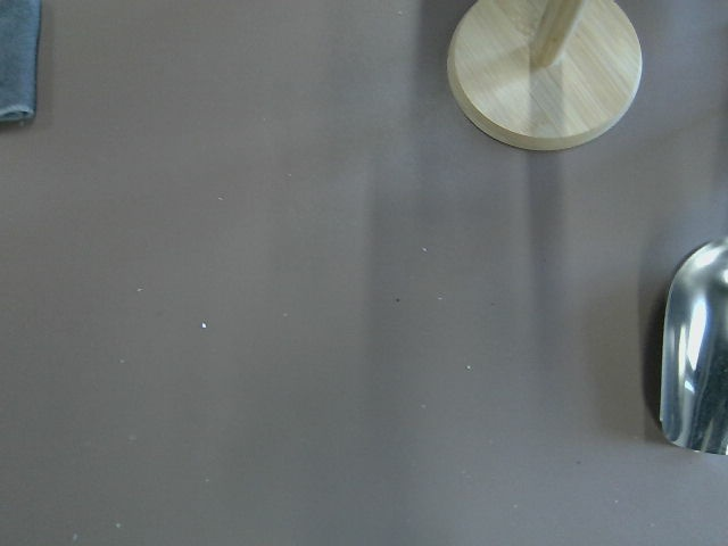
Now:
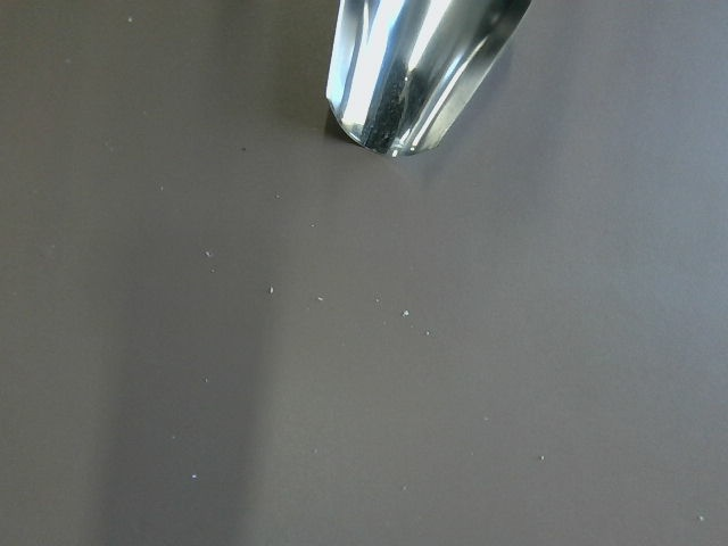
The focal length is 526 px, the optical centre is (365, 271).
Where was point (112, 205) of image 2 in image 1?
[476, 525]
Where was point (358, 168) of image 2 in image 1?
[682, 466]
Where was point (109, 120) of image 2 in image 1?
[464, 450]
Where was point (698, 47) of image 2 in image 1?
out of view
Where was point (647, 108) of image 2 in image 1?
out of view
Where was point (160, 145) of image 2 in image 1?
[509, 467]
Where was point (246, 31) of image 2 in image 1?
[563, 362]
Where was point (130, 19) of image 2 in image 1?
[469, 366]
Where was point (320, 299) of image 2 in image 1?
out of view
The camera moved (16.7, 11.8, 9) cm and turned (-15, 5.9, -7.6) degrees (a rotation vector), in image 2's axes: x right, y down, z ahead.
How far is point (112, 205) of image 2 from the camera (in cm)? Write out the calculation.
Match in image 1: (476, 525)
Lens distortion: small
Corrected for the turn = (476, 525) rotated by (15, -5.9, 7.6) degrees = (391, 377)
Parallax in x = 391 - 112 = 279 px
Pixels from centre = 391 - 365 = 26 px
Depth = (focal length × move right - pixels from centre × move ahead) / parallax = (526 × 16.7 - 26 × 9) / 279 = (8784.2 - 234) / 279 = 8550.2 / 279 = 30.6 cm
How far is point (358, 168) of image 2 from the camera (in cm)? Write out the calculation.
Match in image 1: (682, 466)
Lens distortion: small
Corrected for the turn = (682, 466) rotated by (15, -5.9, 7.6) degrees = (579, 346)
Parallax in x = 579 - 358 = 221 px
Pixels from centre = 579 - 365 = 214 px
Depth = (focal length × move right - pixels from centre × move ahead) / parallax = (526 × 16.7 - 214 × 9) / 221 = (8784.2 - 1926) / 221 = 6858.2 / 221 = 31.0 cm
